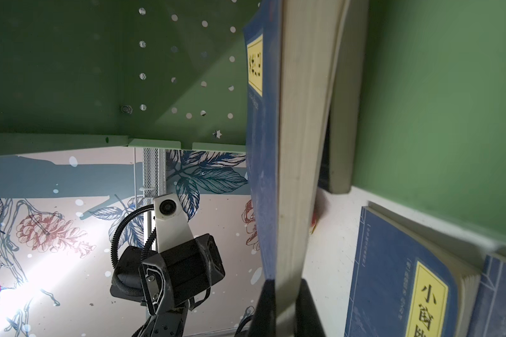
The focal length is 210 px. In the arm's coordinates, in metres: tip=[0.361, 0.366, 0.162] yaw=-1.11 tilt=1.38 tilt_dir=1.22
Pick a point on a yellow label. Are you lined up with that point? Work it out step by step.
Yellow label: pixel (430, 290)
Going straight down, the gripper lands at: (497, 275)
Error right in the image ≈ -0.045 m
Error up in the image ≈ -0.014 m
Image right, in the arm's axes = (cos(yaw), sin(yaw)) = (cos(-1.11), sin(-1.11)) = (0.445, -0.896)
Image up, in the arm's axes = (-sin(yaw), cos(yaw)) = (0.896, 0.445)
Move = error right × image right + error up × image up = -0.045 × (0.445, -0.896) + (-0.014) × (0.896, 0.445) = (-0.033, 0.034) m
Target = tip + move = (0.361, 0.366) + (-0.033, 0.034) = (0.328, 0.400) m
Distance to move = √((-0.033)² + 0.034²) = 0.047 m
Lined up (within 0.02 m)? 0.047 ≥ 0.02, so no
